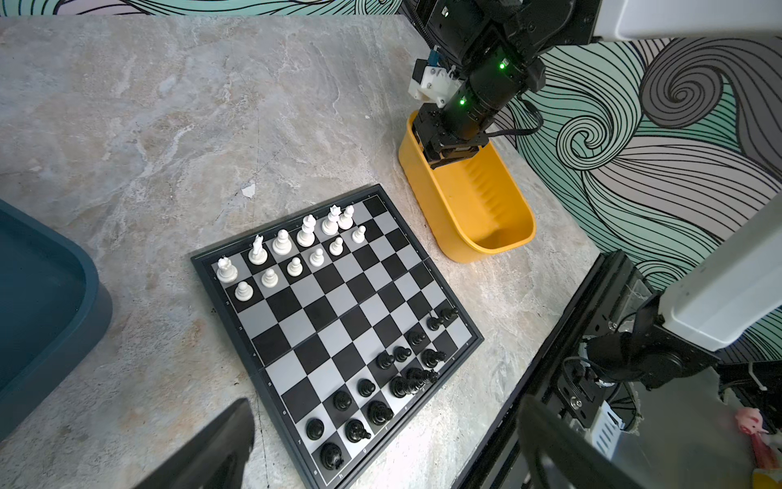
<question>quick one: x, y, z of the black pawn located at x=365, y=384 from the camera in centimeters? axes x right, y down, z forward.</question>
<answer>(-2.0, 12.7, 28.0)</answer>
